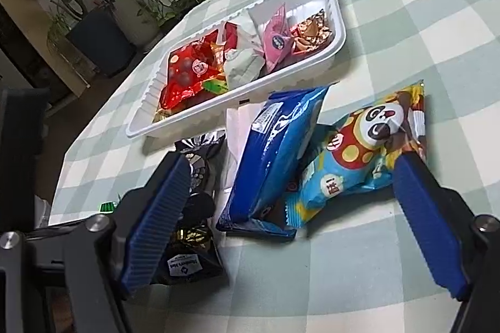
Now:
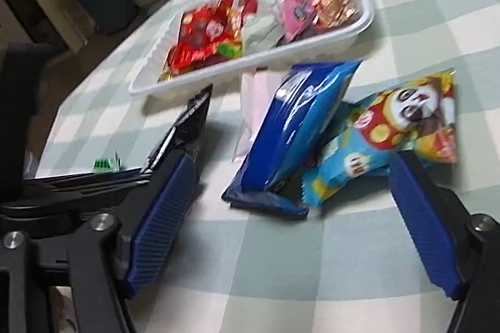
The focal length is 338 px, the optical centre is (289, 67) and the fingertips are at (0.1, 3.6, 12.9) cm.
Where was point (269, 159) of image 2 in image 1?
[250, 188]
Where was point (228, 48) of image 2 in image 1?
[214, 83]
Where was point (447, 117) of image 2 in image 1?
[415, 130]
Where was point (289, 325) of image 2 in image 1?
out of view
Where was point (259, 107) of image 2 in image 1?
[242, 139]
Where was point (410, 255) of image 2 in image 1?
[393, 264]
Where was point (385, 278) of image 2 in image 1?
[370, 289]
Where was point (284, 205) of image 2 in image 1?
[270, 230]
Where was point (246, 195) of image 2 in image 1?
[235, 223]
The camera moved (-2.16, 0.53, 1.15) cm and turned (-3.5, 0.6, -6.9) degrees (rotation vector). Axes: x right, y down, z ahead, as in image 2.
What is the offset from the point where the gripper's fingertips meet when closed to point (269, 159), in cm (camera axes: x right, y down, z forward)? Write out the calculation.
Match in image 1: (250, 188)
Lens distortion: small
With the camera's turn undone = (250, 188) rotated by (3.5, -0.6, 6.9) degrees = (234, 160)
Parallax in x = 234 - 269 = -35 px
Pixels from centre = 234 - 289 = -55 px
Depth = (focal length × move right - pixels from centre × move ahead) / parallax = (338 × (-2.16) - (-55) × 1.15) / (-35) = (-730.08 - (-63.25)) / (-35) = -666.83 / (-35) = 19.1 cm
Right of the camera = (x - centre x) × depth / focal length = (269 - 289) × 19.1 / 338 = -1.1 cm
Down from the camera = (y - centre y) × depth / focal length = (159 - 67) × 19.1 / 338 = 5.2 cm
From the fingertips = (right, down, depth) - fingertips = (-1.1, 5.2, 19.1) - (0.1, 3.6, 12.9) = (-1.2, 1.6, 6.2) cm
Between the fingers? no
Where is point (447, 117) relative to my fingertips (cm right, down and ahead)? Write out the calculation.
Match in image 1: (415, 130)
Lens distortion: too large to triangulate
Depth ≈ 15.9 cm
Right of the camera ≈ 8.1 cm
Down from the camera ≈ 2.6 cm
From the fingertips = (right, down, depth) - fingertips = (8.1, 2.6, 15.9) - (0.1, 3.6, 12.9) = (8.0, -1.0, 3.0) cm
Between the fingers? no
